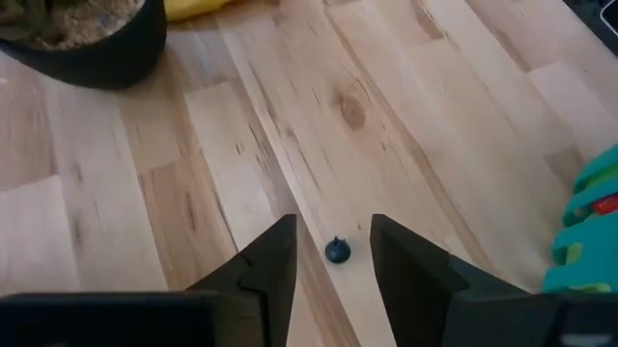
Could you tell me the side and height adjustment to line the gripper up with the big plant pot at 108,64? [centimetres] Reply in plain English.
That's 13.4 centimetres to the left and 5.5 centimetres up.
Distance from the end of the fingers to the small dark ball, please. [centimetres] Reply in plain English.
The fingertips are 7.9 centimetres from the small dark ball.
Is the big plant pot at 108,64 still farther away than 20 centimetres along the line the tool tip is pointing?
no
